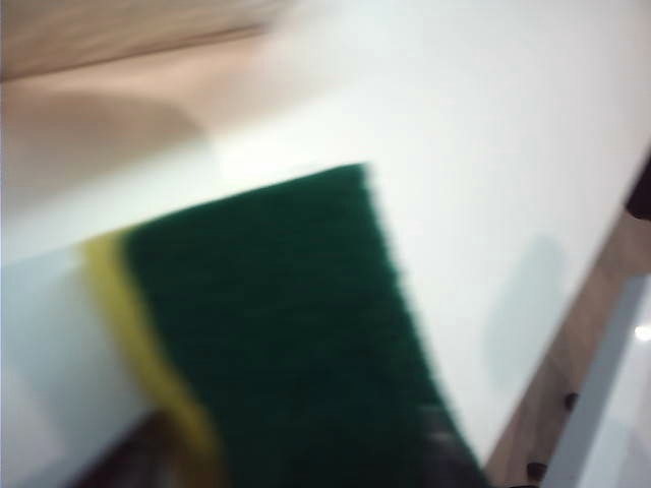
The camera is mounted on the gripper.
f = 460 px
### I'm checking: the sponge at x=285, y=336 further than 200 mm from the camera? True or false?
false

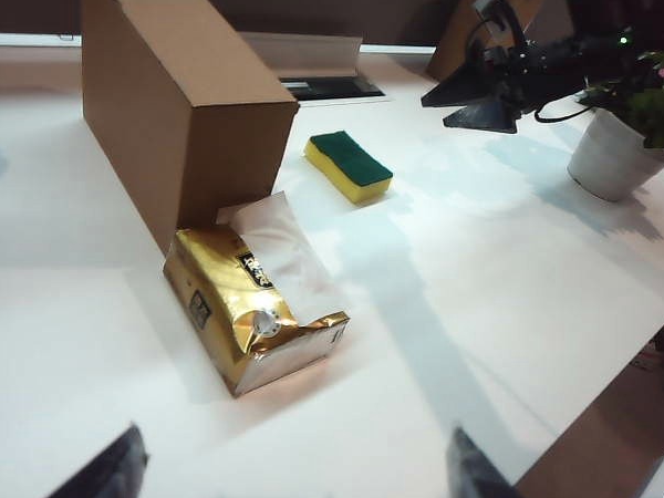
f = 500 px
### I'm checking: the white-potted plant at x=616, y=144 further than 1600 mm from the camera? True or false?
false

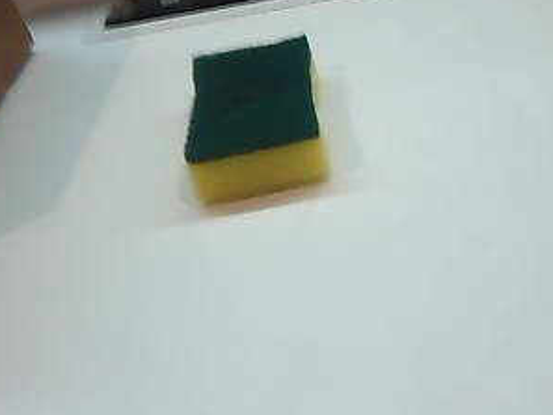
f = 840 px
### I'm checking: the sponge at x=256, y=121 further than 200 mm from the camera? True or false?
true

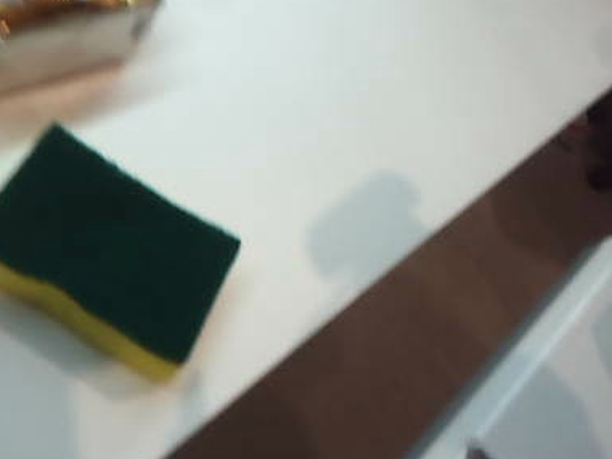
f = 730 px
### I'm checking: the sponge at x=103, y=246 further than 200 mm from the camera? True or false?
true

